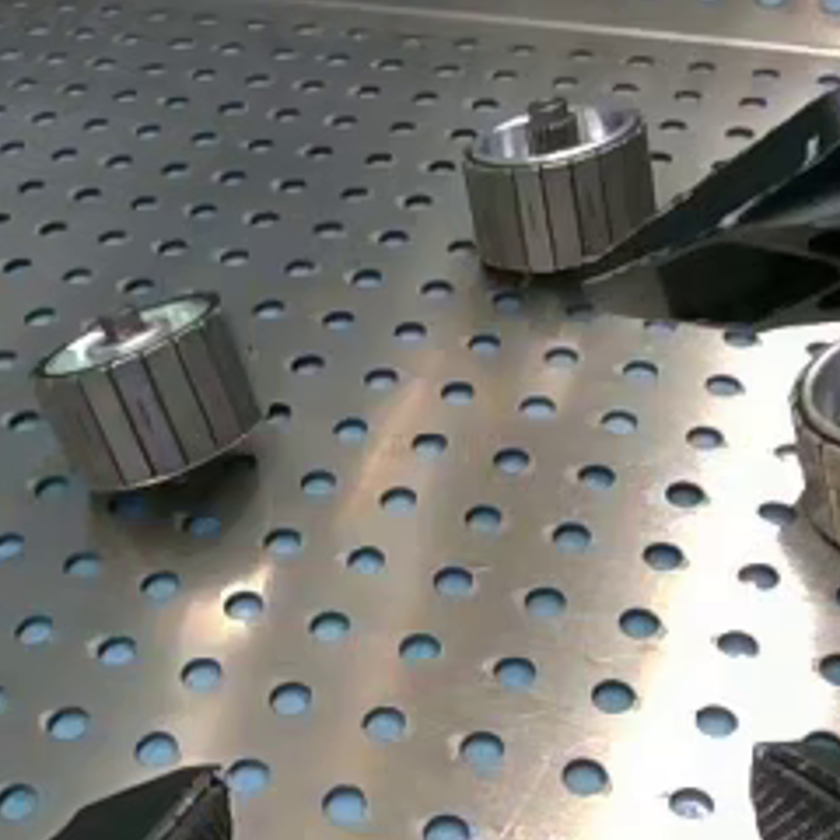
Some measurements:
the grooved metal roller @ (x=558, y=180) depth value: 26.4 centimetres
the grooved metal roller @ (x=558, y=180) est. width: 3.7 centimetres
